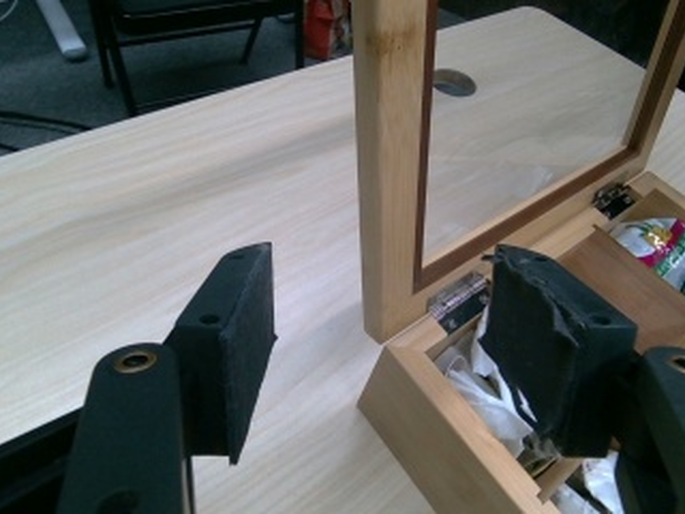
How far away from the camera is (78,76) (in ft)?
4.558

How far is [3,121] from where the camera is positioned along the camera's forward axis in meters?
1.241

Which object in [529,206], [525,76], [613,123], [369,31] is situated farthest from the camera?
[613,123]

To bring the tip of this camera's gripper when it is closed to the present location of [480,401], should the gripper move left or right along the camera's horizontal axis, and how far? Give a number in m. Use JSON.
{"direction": "right", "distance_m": 0.046}

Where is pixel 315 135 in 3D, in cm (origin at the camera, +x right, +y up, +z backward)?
(-2.2, 10.2, -39.1)

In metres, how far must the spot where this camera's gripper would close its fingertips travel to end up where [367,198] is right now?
0.056

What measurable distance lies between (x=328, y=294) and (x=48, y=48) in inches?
63.81

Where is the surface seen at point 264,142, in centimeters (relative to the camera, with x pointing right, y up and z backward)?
(-6.3, 9.3, -37.7)

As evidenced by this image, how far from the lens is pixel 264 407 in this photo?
24.9 centimetres

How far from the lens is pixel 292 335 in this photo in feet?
0.910

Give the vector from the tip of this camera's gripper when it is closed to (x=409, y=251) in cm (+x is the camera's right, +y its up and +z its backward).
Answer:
(1.6, 1.0, -6.8)

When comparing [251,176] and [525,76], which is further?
[251,176]

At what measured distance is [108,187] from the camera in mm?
327

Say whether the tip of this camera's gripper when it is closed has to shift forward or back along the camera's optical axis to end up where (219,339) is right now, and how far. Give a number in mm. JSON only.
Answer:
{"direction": "back", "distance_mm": 44}

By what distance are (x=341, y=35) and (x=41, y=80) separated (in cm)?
92.3

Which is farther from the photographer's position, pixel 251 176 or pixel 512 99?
pixel 251 176

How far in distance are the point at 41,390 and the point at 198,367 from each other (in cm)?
22.1

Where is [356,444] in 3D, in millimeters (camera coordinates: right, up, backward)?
(7, -99, -244)

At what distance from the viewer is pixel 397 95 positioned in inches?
5.48

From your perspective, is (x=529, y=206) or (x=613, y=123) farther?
(x=613, y=123)

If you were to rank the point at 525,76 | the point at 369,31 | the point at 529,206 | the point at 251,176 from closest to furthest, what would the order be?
the point at 369,31, the point at 525,76, the point at 529,206, the point at 251,176

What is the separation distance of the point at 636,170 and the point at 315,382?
0.238 m

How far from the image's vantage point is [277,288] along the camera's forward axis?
296mm

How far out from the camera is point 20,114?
4.143 ft

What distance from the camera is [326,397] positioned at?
257mm

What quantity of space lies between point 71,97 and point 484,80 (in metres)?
1.472

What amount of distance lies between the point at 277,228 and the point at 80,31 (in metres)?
1.609
